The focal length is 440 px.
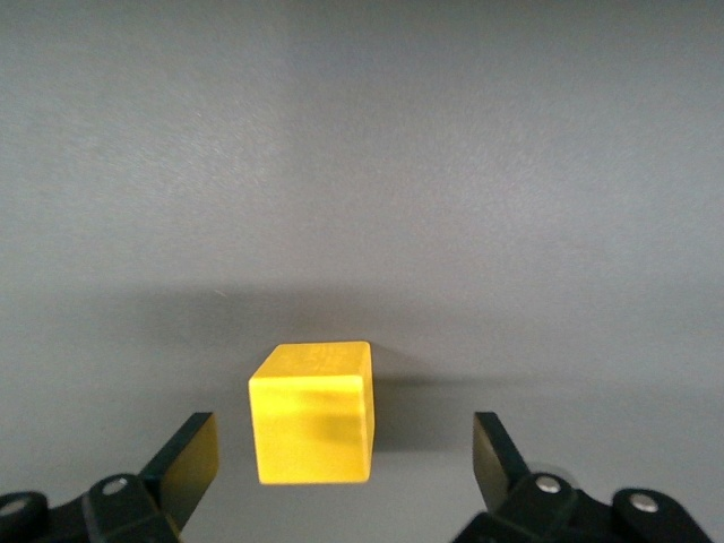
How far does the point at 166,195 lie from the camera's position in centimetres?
22.7

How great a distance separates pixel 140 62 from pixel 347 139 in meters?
0.112

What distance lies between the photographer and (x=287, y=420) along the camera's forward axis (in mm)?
174

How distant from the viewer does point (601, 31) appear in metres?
0.206

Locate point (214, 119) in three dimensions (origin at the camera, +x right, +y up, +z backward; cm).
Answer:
(-7.6, 7.8, -22.1)

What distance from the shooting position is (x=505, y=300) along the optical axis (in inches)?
8.82

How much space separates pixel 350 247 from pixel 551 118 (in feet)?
0.385

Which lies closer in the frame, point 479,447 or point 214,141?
point 479,447

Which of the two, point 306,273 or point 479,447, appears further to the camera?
point 306,273

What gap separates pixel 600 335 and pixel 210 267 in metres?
0.205

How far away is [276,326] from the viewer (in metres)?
0.232

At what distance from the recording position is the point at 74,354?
240 millimetres

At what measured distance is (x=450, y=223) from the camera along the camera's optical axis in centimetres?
22.1

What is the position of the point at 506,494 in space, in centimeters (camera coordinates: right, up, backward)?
(3.6, -5.7, -11.2)

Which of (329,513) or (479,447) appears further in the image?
(329,513)

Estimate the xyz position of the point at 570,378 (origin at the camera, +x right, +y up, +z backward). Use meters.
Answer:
(0.107, -0.055, -0.227)

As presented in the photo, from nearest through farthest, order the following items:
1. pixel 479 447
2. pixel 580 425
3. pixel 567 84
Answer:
pixel 479 447
pixel 567 84
pixel 580 425

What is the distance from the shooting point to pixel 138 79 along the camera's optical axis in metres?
0.220

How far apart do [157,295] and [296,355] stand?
8.7 cm

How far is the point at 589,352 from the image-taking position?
0.225 m

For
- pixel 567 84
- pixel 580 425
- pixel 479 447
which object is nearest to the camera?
pixel 479 447

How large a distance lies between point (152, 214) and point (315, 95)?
10.5 cm

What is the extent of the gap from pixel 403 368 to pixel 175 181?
0.153 m
